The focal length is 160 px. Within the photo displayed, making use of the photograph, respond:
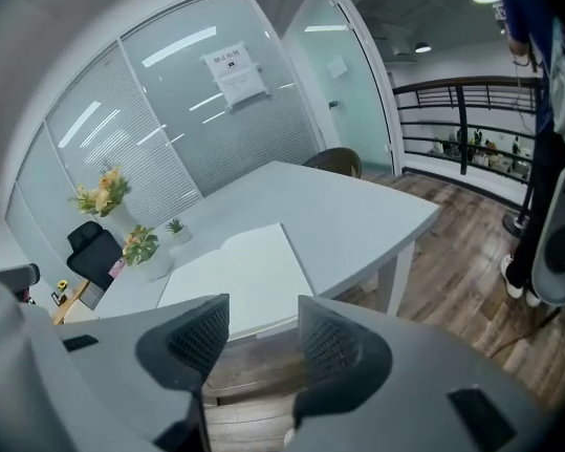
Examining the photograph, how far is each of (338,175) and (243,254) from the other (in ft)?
1.106

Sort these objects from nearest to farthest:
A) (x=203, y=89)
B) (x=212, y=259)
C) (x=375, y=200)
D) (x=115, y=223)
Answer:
(x=375, y=200), (x=212, y=259), (x=115, y=223), (x=203, y=89)

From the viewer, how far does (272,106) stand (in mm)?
1042

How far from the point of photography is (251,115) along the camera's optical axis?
1.029 m

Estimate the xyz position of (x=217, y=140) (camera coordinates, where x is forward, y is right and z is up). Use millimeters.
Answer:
(1031, -479, 650)

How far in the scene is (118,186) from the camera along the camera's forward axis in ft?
1.067

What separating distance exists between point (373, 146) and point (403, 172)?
0.481m

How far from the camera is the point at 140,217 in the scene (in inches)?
41.42

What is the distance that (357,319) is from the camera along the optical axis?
0.072 meters

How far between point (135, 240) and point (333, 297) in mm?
439

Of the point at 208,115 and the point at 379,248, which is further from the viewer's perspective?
the point at 208,115

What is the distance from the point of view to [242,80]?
34.53 inches

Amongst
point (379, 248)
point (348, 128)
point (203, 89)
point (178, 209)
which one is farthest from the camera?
point (348, 128)

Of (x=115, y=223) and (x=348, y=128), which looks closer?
(x=115, y=223)

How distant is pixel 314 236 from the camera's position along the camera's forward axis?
26.9 cm

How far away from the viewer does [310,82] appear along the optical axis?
1.488 metres

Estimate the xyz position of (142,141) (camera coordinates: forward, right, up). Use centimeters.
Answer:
(82.2, -104.2, 64.0)

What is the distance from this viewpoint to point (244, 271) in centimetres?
25.6

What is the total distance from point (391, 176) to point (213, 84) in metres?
2.066

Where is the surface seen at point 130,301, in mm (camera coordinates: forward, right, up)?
(297, -409, -217)

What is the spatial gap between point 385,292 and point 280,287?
0.995ft

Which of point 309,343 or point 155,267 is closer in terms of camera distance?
point 309,343

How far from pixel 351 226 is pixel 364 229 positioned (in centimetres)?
2.2
